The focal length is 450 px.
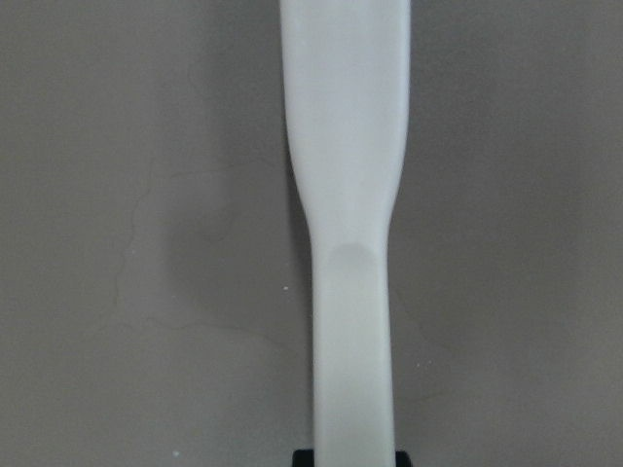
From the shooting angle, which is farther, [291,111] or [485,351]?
[485,351]

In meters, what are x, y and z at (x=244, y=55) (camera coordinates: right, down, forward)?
(-0.029, -0.076, 0.194)

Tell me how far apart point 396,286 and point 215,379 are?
0.317 feet

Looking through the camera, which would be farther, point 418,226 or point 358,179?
point 418,226

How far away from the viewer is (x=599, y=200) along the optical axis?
19.6 centimetres

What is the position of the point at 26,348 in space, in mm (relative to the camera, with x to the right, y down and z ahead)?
(-138, 56, 216)

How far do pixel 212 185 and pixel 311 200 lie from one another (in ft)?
0.25

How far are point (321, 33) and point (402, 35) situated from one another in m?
0.03

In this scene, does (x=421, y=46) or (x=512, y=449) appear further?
(x=512, y=449)

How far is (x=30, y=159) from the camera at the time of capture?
0.668ft

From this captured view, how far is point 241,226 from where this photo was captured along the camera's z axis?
0.20 meters

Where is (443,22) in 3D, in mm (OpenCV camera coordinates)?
(55, -88, 189)

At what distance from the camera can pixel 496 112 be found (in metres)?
0.19

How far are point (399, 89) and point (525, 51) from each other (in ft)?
0.28

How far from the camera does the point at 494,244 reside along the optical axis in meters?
0.20

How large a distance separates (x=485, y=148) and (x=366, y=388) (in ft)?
0.39

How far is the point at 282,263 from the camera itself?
20.6cm

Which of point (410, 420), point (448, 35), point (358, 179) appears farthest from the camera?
point (410, 420)

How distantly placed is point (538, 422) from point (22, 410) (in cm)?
24.9

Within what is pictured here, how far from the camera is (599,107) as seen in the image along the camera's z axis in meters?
0.19

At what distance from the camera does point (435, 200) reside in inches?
7.83

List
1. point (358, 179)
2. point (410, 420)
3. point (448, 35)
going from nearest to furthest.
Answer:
point (358, 179)
point (448, 35)
point (410, 420)

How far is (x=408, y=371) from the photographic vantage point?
21.0cm
